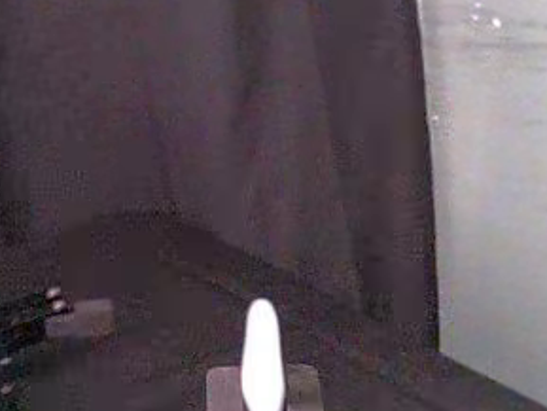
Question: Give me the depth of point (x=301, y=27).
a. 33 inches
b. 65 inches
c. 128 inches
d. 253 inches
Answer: a

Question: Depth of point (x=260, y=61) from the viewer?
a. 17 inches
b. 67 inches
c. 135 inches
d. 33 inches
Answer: d

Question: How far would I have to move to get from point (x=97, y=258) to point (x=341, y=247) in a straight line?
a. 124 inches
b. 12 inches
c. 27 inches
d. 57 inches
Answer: b

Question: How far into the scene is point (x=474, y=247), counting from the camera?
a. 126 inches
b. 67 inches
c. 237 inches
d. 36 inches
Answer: d

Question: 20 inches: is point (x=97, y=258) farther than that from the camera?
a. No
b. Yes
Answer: b

